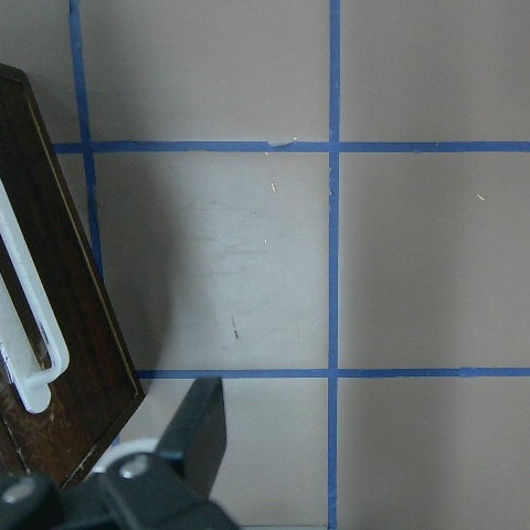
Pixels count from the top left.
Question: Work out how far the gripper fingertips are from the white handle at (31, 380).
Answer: around 31.9 centimetres

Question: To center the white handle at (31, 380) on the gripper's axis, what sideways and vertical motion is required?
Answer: left 23.9 centimetres and down 8.8 centimetres

